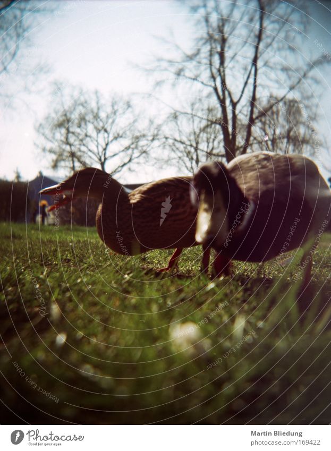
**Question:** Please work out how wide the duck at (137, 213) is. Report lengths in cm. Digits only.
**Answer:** 15.5

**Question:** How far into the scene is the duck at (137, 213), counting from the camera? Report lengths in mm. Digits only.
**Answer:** 837

